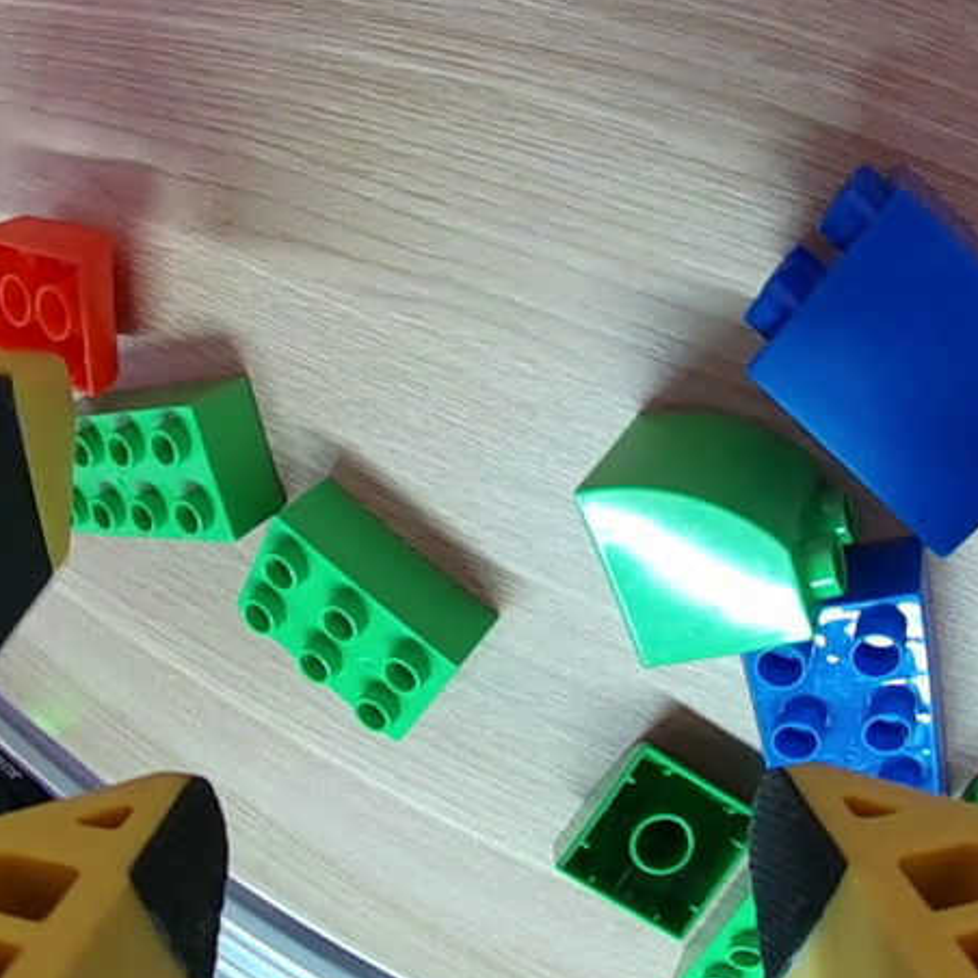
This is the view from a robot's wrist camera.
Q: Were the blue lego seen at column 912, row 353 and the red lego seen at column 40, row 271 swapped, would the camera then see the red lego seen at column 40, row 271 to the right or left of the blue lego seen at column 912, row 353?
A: right
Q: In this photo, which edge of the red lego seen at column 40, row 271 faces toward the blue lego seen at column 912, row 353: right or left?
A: right
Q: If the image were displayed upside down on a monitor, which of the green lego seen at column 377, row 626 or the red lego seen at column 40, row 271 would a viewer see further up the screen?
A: the green lego
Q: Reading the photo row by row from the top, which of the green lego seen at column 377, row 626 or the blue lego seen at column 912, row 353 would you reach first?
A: the blue lego
